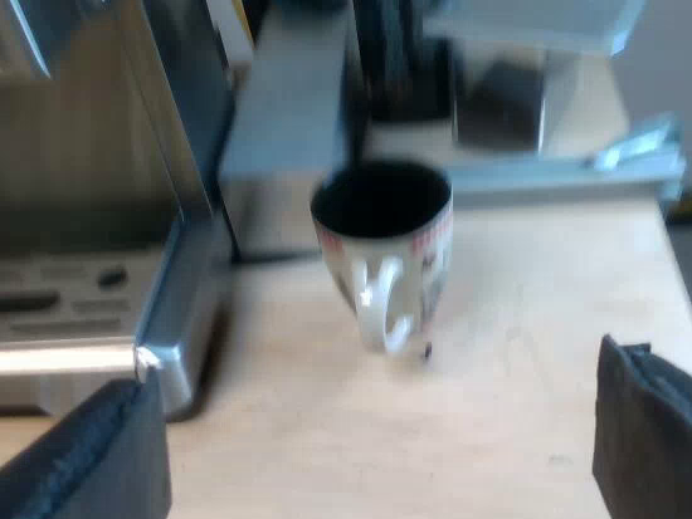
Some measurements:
* **the spot at pixel x=612, y=32 vs the mug at x=386, y=251 nearer camera:** The mug at x=386, y=251.
* **closer to viewer the spot at pixel x=120, y=218 vs the spot at pixel x=448, y=194:** The spot at pixel x=448, y=194.
* **the mug at x=386, y=251 distance from the spot at pixel x=612, y=32:** 228mm.
* **the spot at pixel x=540, y=210 camera depth:** 571mm.
* **range the spot at pixel x=540, y=210 to the spot at pixel x=120, y=218:** 301mm.
* **distance camera to the spot at pixel x=500, y=96:** 614mm.
* **the spot at pixel x=672, y=411 range from camera:** 86mm.
* **viewer distance to the spot at pixel x=476, y=176:** 571mm.
